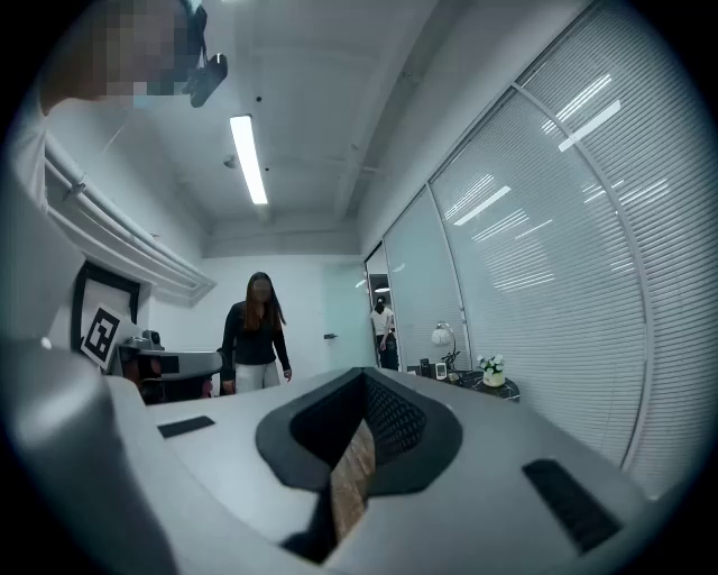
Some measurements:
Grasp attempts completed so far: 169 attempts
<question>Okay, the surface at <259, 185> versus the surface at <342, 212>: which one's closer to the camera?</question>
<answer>The surface at <259, 185>.</answer>
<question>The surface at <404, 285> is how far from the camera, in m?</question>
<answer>1.99 meters.</answer>
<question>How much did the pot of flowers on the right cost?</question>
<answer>I can't tell its price from what I see.</answer>
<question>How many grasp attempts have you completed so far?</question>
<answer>I have completed 169 grasp attempts so far.</answer>
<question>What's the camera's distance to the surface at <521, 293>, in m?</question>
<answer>0.76 meters.</answer>
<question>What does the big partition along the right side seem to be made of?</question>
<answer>Glass panels in metal frames</answer>
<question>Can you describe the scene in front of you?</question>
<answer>I'm looking through a wide, round view into an office-like room with white walls, a bright ceiling light and a long glass partition with blinds on the right. A person with long hair in a dark top and light trousers stands near the back, another person is visible through the doorway, and someone wearing a head-mounted device leans in at the upper left. A pale grey surface with a black-rimmed opening fills the foreground.</answer>
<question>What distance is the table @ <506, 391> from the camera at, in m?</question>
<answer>0.63 meters.</answer>
